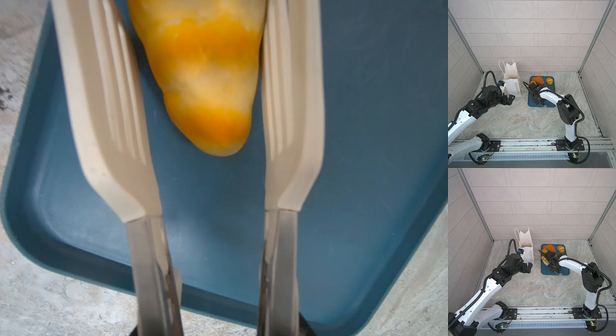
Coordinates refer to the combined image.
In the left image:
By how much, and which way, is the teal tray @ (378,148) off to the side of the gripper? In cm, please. Right by 11.6cm
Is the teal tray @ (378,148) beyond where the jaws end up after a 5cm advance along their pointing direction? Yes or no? Yes
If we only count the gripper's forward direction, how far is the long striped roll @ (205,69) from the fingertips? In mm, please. 31mm
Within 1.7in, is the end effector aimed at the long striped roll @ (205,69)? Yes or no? No
